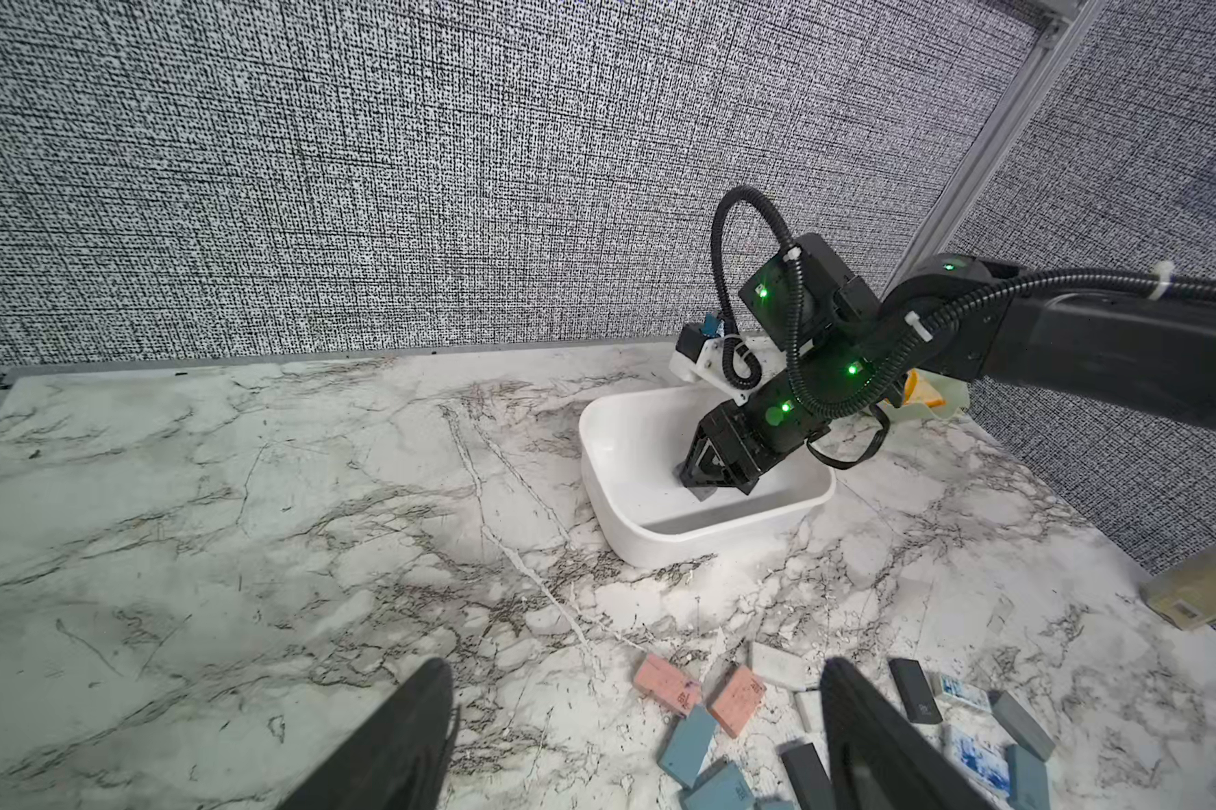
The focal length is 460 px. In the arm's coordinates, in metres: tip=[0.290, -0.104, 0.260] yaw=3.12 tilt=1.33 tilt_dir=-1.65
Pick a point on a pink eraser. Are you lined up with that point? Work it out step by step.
Pink eraser: at (738, 700)
Where the gripper would land, going straight down: below the picture
Offset right in the picture ≈ 0.140 m
Offset up in the picture ≈ 0.089 m
Picture right, in the arm's axes = (cos(yaw), sin(yaw)) = (cos(3.12), sin(3.12)) = (-1.000, 0.022)
Picture up, in the arm's axes = (-sin(yaw), cos(yaw)) = (-0.022, -1.000)
Move = offset right * picture right + offset up * picture up = 0.140 * (-1.000, 0.022) + 0.089 * (-0.022, -1.000) = (-0.142, -0.086) m
Goal = tip + move = (0.290, -0.104) + (-0.142, -0.086) = (0.148, -0.190) m
Distance to move = sqrt((-0.142)^2 + (-0.086)^2) = 0.166 m
Lined up (within 0.02 m)? 0.166 >= 0.02, so no
